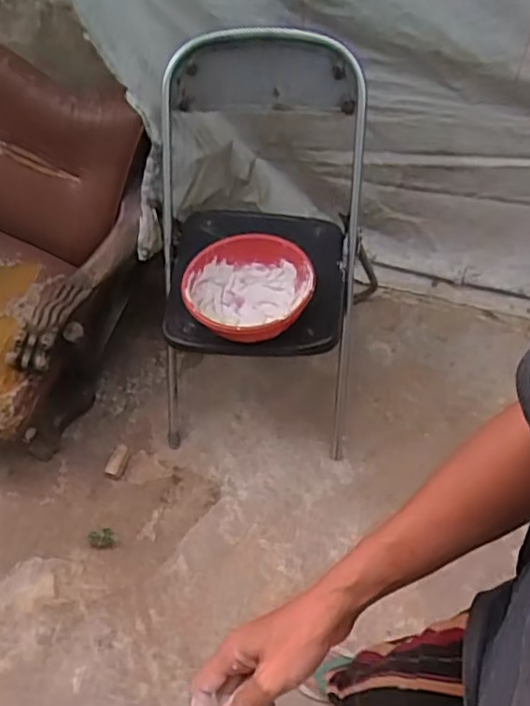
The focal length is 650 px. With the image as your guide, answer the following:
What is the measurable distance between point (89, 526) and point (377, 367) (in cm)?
76.2

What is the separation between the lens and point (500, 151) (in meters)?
1.438

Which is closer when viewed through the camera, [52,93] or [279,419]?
[52,93]

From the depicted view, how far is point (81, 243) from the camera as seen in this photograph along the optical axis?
1392 millimetres

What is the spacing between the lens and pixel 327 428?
1.488 metres

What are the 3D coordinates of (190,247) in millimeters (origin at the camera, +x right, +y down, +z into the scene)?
(-150, -214, 1309)

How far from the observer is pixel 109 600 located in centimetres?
126.7

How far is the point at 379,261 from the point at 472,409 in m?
0.457

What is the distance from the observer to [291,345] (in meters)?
1.222

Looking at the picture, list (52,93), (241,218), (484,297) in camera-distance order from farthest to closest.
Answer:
(484,297), (241,218), (52,93)

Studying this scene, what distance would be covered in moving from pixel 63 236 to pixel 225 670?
1119 millimetres

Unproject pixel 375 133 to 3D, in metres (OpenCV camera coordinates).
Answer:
(0.250, -0.496, 1.455)

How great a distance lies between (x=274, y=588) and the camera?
1303mm

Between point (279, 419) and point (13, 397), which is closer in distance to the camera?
point (13, 397)

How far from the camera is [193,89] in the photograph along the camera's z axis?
1244mm

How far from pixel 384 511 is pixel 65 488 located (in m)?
0.690

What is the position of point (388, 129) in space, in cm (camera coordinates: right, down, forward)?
(27.9, -50.5, 144.9)

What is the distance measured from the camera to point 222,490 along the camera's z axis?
1.406m

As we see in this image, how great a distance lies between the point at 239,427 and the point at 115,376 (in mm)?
328

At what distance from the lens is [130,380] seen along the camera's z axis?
156.3 cm

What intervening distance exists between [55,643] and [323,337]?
30.15 inches

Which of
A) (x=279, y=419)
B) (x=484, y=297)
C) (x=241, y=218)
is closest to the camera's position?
(x=241, y=218)

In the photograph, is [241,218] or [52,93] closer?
[52,93]
